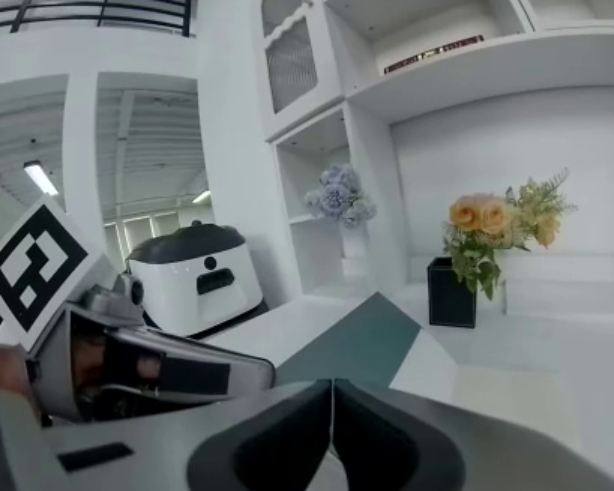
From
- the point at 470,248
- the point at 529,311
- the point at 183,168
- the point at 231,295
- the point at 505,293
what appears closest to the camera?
the point at 470,248

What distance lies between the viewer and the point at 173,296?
81.9cm

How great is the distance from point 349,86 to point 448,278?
1.632 feet

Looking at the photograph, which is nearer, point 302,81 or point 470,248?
point 470,248

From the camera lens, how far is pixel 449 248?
31.2cm

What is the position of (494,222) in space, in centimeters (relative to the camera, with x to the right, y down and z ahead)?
(20.3, -3.0, 20.2)

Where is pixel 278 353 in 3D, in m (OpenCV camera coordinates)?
(-0.059, 0.209, 0.413)

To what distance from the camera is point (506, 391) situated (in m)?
0.185

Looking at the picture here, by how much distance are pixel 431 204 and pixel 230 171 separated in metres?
1.242

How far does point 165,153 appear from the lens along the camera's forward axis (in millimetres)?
3399

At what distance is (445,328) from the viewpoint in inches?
14.44

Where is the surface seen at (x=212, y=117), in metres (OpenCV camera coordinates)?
(-0.693, -0.930, 1.528)

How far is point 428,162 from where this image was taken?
1.982 feet

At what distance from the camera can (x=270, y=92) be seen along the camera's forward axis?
64.9 cm

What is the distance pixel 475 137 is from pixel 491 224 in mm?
472

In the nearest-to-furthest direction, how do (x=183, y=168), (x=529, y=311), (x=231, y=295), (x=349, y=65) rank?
(x=529, y=311), (x=349, y=65), (x=231, y=295), (x=183, y=168)

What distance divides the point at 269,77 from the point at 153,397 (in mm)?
819

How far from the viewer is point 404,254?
0.666 m

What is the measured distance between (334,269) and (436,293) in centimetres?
49.7

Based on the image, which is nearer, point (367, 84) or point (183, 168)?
point (367, 84)

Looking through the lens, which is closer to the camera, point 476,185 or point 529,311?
point 529,311

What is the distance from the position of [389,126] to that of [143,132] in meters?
3.298

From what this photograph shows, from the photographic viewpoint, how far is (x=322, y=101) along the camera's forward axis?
521mm
